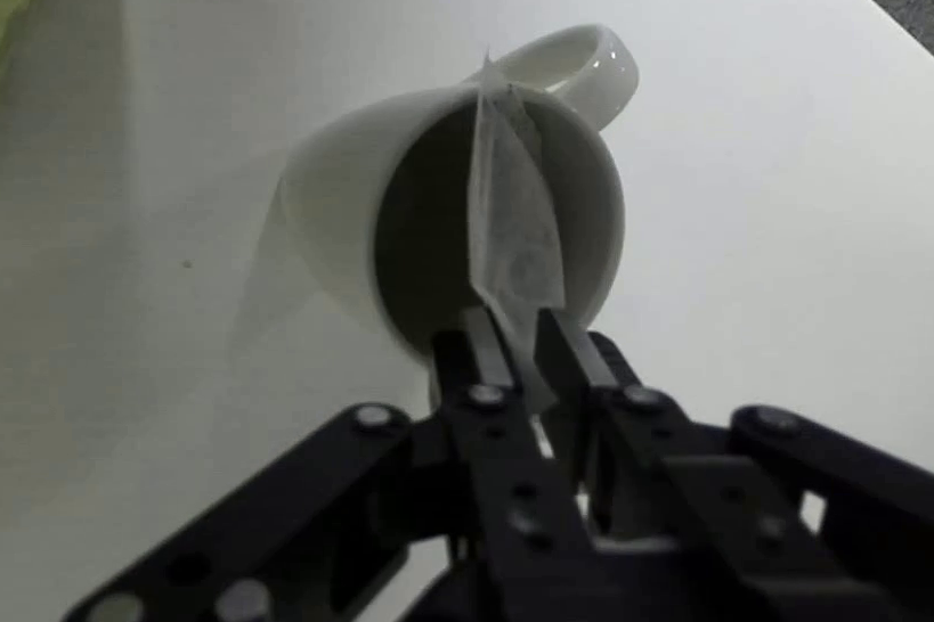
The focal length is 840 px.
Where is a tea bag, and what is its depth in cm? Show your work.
Pixel: (517, 269)
Edge pixels: (467, 227), (555, 222)
Span in pixels = sqrt((555 - 467)^2 + (227 - 222)^2) = 88 px
Actual span ≈ 1.9 cm
Depth = focal length * actual span / span in pixels = 840 * 1.9 / 88 = 18.1 cm
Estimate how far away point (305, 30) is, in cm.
27.2
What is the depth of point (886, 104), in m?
0.39
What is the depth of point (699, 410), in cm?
38.2
